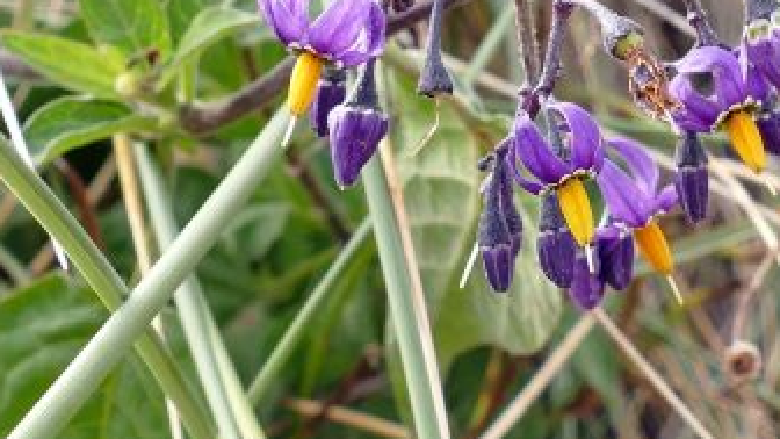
> If you measured straight from the drooping flower cluster at (567, 133) to the nightshade flower at (321, 33) with a ruler, what would you get? A rough figure will do.
1 inch
> what depth is the drooping flower cluster at (567, 133) at
A rough figure will do.
10 inches
> Tell me which of the nightshade flower at (321, 33) and the green leaf at (456, 233) is more distant from the lens.
The green leaf
